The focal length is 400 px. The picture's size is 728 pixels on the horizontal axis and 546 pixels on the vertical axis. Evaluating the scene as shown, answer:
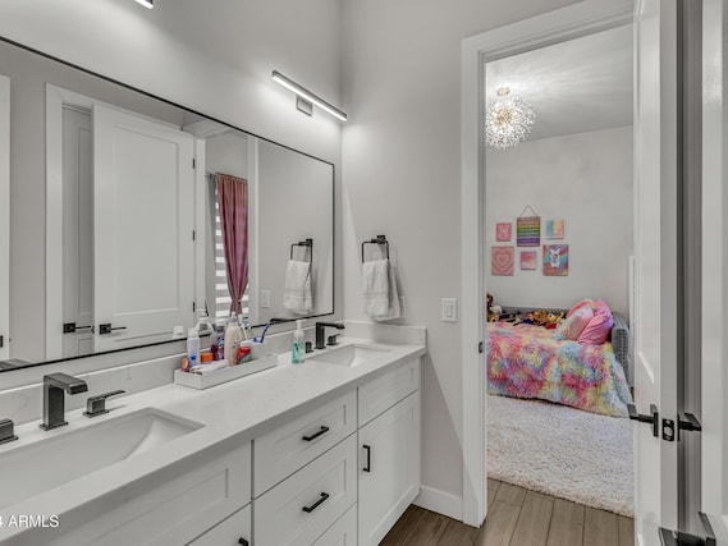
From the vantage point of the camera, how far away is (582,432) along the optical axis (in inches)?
114

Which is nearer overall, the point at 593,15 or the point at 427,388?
the point at 593,15

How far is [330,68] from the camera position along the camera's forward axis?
7.64 feet

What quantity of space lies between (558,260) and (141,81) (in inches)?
186

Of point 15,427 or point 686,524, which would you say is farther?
point 15,427

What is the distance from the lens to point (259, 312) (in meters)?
1.91

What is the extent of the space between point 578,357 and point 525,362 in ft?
1.43

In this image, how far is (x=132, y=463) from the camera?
87 cm

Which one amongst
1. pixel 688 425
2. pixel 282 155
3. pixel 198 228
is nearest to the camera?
pixel 688 425

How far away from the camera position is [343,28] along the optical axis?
240cm

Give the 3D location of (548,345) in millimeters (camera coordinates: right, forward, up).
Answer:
(1642, 3510, -648)

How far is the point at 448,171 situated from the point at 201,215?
1.19 m

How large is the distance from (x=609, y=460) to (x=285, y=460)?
90.4 inches

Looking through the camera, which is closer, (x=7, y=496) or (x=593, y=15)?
(x=7, y=496)

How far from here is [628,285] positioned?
4.40 metres

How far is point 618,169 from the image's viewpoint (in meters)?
4.49

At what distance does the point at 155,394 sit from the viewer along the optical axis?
4.49 ft

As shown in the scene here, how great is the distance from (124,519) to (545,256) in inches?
198

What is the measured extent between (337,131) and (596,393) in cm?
290

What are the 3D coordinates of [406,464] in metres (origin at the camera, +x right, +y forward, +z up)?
(0.21, 1.94, -0.93)

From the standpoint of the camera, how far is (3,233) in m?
1.12

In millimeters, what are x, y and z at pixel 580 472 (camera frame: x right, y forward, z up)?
(1307, 2374, -1204)

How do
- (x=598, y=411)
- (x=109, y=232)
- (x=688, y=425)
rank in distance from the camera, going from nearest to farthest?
(x=688, y=425) → (x=109, y=232) → (x=598, y=411)
